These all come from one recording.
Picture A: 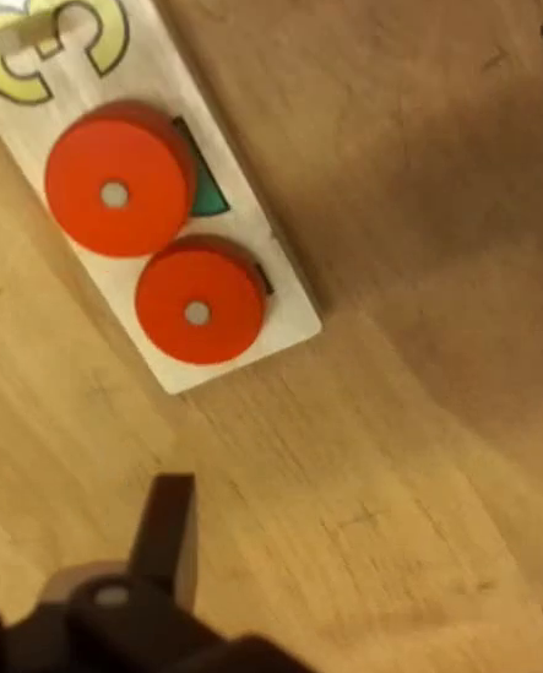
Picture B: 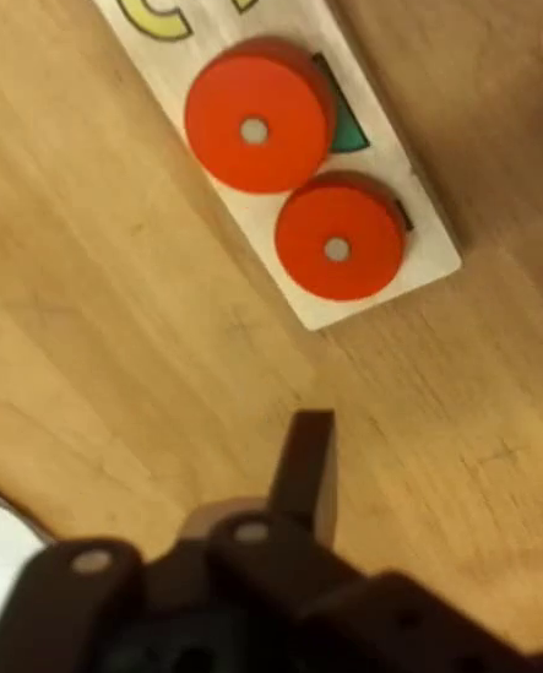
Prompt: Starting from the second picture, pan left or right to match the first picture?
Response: Right.

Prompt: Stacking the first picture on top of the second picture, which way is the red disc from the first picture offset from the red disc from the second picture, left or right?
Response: Left.

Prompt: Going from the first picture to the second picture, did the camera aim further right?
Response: No.

